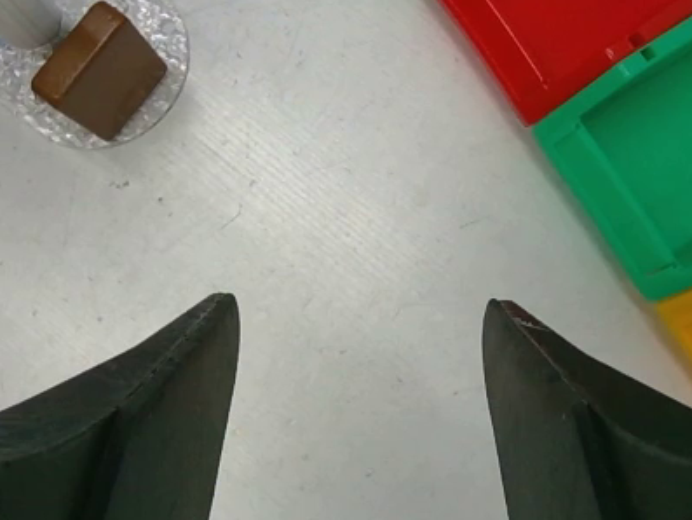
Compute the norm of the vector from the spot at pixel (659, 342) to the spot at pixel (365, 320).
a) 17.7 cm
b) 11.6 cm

a) 17.7 cm

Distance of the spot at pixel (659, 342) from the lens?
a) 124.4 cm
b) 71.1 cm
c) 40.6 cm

c) 40.6 cm

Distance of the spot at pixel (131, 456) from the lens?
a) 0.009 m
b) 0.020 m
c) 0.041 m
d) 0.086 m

d) 0.086 m

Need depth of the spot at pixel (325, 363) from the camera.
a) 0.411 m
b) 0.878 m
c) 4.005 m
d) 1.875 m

a) 0.411 m

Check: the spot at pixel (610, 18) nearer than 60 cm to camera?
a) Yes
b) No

a) Yes

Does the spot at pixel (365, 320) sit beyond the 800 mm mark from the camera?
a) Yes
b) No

b) No

